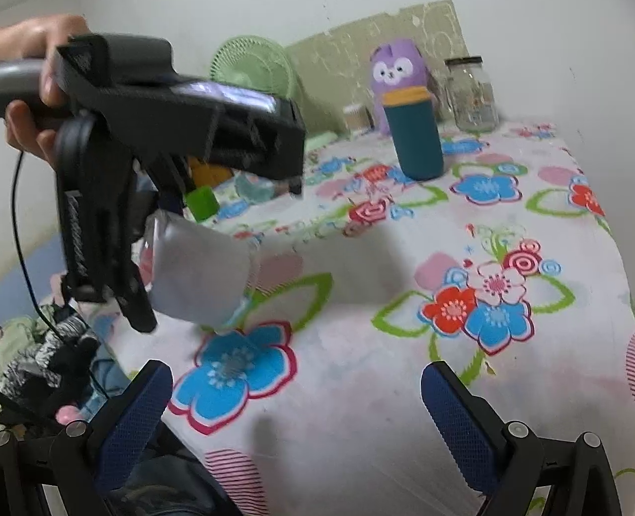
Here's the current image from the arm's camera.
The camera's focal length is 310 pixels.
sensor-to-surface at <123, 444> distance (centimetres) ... 6
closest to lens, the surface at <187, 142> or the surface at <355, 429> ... surface at <187, 142>
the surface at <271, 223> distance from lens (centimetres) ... 37
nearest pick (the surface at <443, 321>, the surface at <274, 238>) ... surface at <443, 321>
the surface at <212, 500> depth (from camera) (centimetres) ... 25
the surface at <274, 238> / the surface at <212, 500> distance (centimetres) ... 31
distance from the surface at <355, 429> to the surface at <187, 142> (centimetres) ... 14
